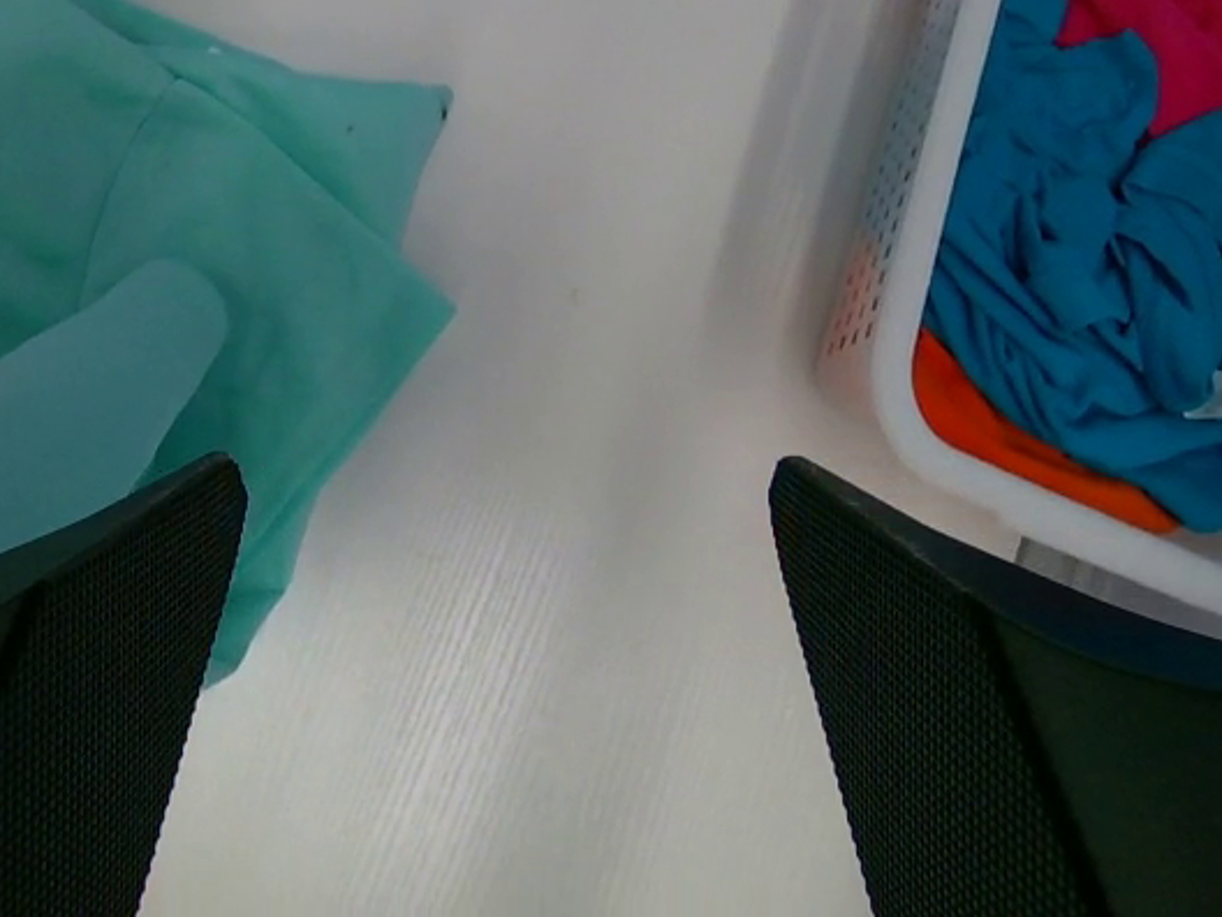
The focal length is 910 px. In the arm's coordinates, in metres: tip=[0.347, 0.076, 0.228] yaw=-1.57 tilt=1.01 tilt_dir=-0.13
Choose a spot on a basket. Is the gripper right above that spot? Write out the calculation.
Basket: at (1204, 570)
Going straight down, the gripper lands at: (397, 472)
Error right in the picture ~ 0.272 m
Error up in the picture ~ -0.033 m
Picture right, in the arm's axes = (cos(yaw), sin(yaw)) = (cos(-1.57), sin(-1.57)) = (0.001, -1.000)
Picture up, in the arm's axes = (-sin(yaw), cos(yaw)) = (1.000, 0.001)
Move = error right * picture right + error up * picture up = 0.272 * (0.001, -1.000) + (-0.033) * (1.000, 0.001) = (-0.033, -0.272) m
Goal = tip + move = (0.347, 0.076) + (-0.033, -0.272) = (0.314, -0.196) m
Distance to move = sqrt((-0.033)**2 + (-0.272)**2) = 0.274 m
Lined up (within 0.02 m)? 0.274 >= 0.02, so no
